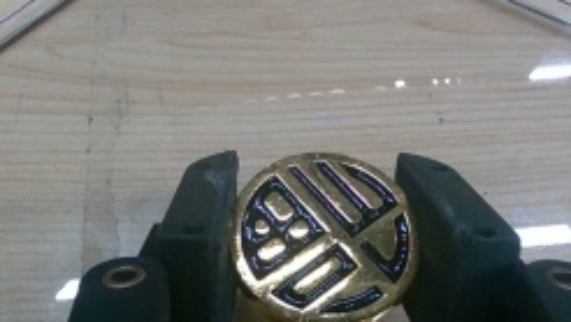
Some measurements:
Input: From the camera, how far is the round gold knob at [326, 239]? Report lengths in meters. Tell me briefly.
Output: The range from the camera to the round gold knob at [326, 239] is 0.075 m.
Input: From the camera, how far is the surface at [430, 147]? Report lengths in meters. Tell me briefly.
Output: The range from the camera to the surface at [430, 147] is 0.141 m.
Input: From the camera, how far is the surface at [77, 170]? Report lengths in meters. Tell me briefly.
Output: The range from the camera to the surface at [77, 170] is 0.132 m.
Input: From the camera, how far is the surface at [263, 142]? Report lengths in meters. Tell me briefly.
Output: The range from the camera to the surface at [263, 142] is 0.140 m.
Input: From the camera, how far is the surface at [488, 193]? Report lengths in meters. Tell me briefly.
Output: The range from the camera to the surface at [488, 193] is 0.133 m.
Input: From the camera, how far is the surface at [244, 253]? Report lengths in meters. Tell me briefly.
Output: The range from the camera to the surface at [244, 253] is 0.073 m.
